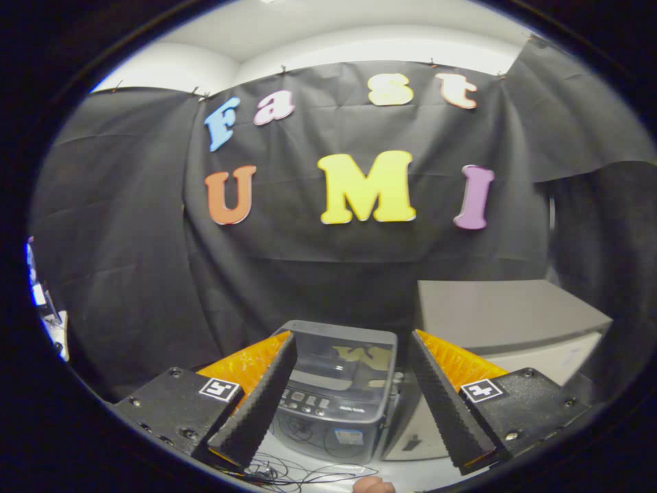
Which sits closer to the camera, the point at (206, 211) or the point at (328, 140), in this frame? point at (328, 140)
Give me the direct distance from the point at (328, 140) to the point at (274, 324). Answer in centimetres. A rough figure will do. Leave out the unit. 89
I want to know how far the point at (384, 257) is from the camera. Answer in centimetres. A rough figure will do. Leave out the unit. 76
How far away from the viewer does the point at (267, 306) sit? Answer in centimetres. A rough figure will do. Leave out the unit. 89
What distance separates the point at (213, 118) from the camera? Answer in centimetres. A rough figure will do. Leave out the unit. 86
